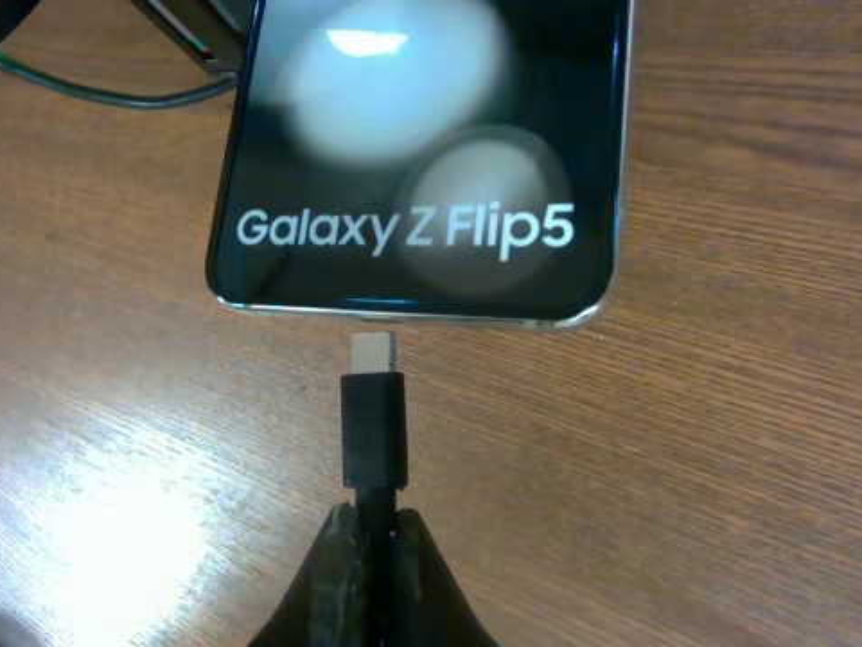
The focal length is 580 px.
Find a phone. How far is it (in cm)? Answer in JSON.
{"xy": [419, 194], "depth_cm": 9.6}
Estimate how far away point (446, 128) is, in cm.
9.7
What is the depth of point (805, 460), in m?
0.178
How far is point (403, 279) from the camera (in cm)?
9.4
